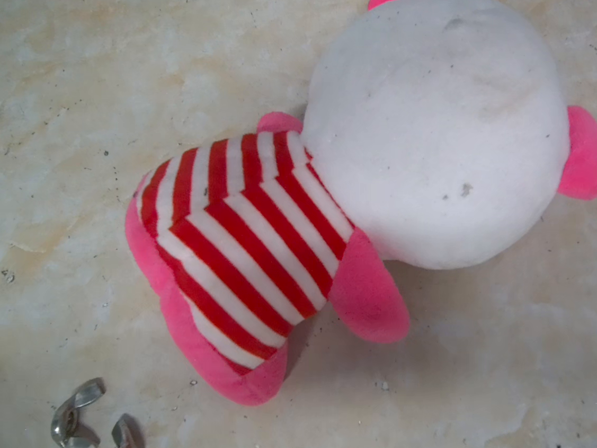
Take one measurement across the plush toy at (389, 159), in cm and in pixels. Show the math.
Real size: about 16.7 cm
Opposite edges: (167, 322), (546, 46)
Size in the image = sqrt((546 - 167)^2 + (322 - 46)^2) = 469 px
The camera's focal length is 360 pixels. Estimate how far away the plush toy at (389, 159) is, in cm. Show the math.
Depth = focal length * real size / size in the image = 360 * 16.7 / 469 = 12.8 cm
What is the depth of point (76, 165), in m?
0.226
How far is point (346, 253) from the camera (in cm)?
14.0
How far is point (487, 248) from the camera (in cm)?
13.6
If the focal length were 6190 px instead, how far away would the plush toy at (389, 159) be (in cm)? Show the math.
Depth = focal length * real size / size in the image = 6190 * 16.7 / 469 = 220.4 cm
